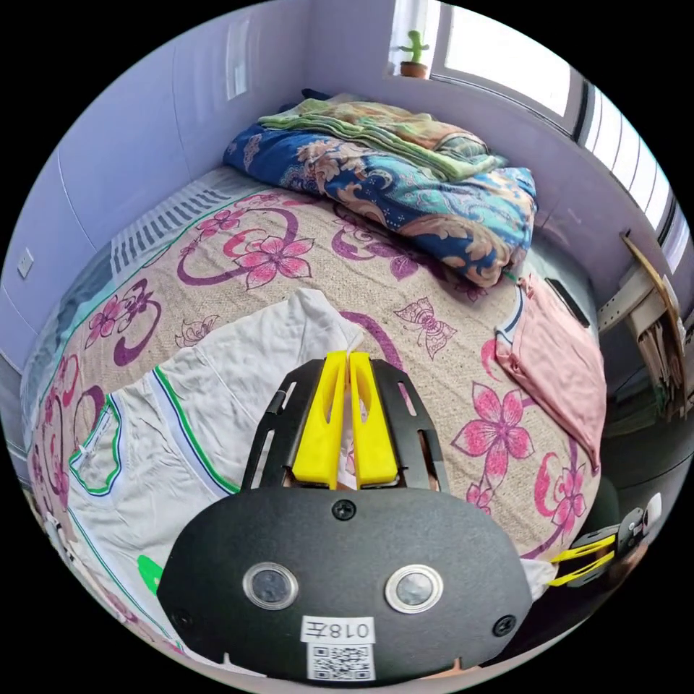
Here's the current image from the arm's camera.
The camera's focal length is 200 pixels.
The distance between the lens and pixel <353, 200> is 15.9 inches.
Pixel <444, 406> lies at roughly 10.3 inches from the camera.
Pixel <385, 173> lies at roughly 13.4 inches from the camera.
The camera is separated from pixel <518, 358> by 11.7 inches.
The depth of pixel <484, 324> is 13.3 inches.
The estimated depth of pixel <238, 259> from the camera is 13.8 inches.
Taking depth into account, pixel <415, 366> and pixel <238, 259> are 15.2 inches apart.
